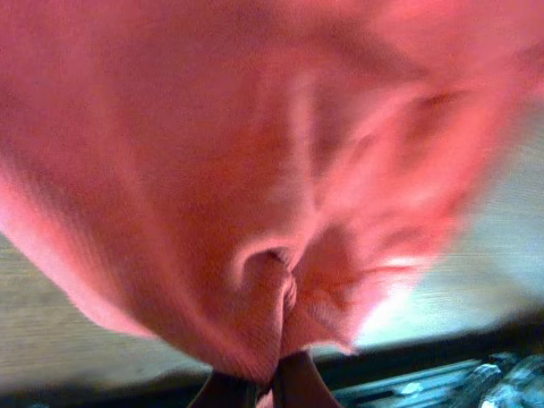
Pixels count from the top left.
Question: What is the depth separation between the orange cloth seen at (x=189, y=170) and the surface at (x=430, y=136), the farther of the two (cm)? Just the number.
Answer: 2.9

Question: Using depth, how far is the orange cloth seen at (x=189, y=170) from the surface at (x=295, y=112) (cm)? Just the number.
Answer: 3.7

Question: I want to know how far the surface at (x=57, y=290) is from the camera. Give it in cm. Just the number.
Answer: 12.1

Question: In terms of distance to the camera, which is greater: the surface at (x=421, y=228) or the surface at (x=41, y=17)?
Answer: surface at (x=421, y=228)

Question: So is the surface at (x=375, y=103) further from the camera than 30 cm, would you say?
Answer: No

Question: Give the depth of the surface at (x=295, y=112) relative to the camera. Give it in cm. Just the number.
Answer: 11.4

Question: How far is the surface at (x=41, y=17) from the surface at (x=375, y=103) (cm)? Just the number.
Answer: 9.6

